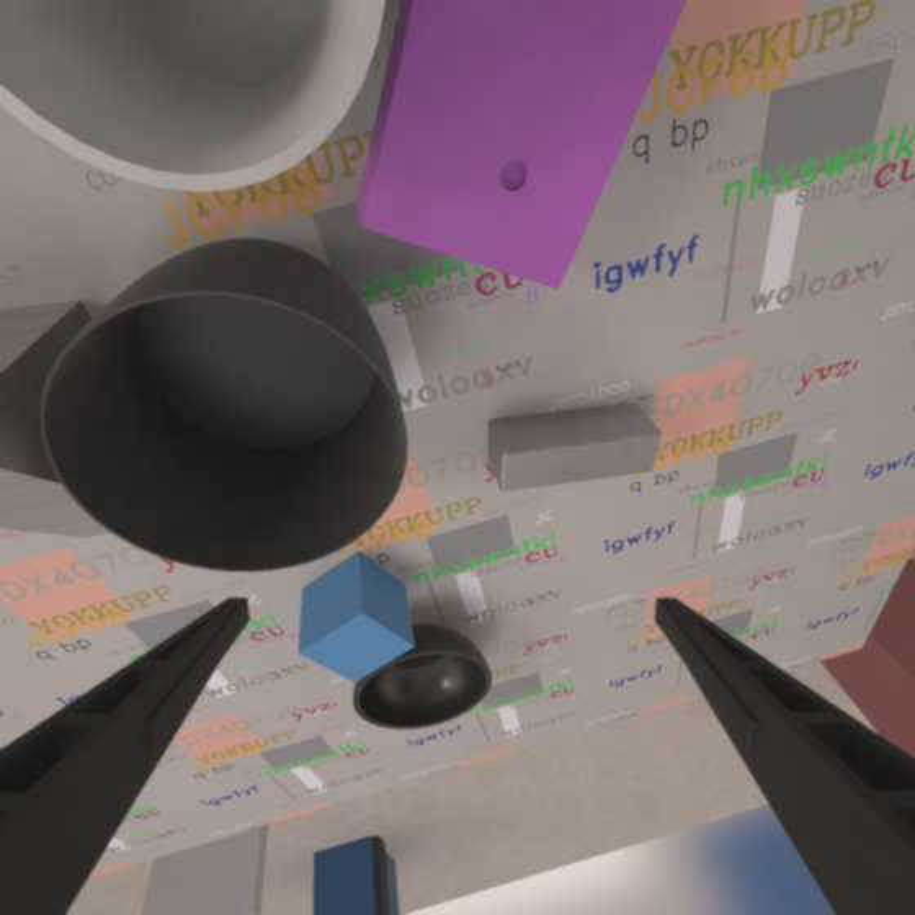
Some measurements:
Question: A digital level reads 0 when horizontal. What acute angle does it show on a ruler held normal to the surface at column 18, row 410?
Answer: ~0°

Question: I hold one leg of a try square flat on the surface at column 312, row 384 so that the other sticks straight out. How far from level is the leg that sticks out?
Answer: ~90°

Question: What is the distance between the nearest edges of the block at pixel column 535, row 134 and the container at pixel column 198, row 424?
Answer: ~2.0 centimetres

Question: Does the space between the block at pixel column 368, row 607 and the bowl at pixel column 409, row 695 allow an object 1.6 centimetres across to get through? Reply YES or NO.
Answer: NO

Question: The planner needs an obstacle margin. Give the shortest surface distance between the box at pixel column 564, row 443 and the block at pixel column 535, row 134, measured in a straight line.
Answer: ~7.5 centimetres

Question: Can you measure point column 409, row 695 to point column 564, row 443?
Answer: ~22.7 centimetres

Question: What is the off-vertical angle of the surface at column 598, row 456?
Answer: ~90°

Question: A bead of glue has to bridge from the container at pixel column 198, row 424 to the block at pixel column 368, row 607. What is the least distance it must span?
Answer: ~7.6 centimetres

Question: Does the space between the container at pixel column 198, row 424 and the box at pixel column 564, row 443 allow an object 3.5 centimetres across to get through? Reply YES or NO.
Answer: YES

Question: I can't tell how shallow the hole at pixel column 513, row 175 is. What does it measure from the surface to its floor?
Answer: ~0.4 centimetres

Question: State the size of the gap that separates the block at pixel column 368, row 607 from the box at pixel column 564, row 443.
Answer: ~9.2 centimetres

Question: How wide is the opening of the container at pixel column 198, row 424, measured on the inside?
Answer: ~9.9 centimetres

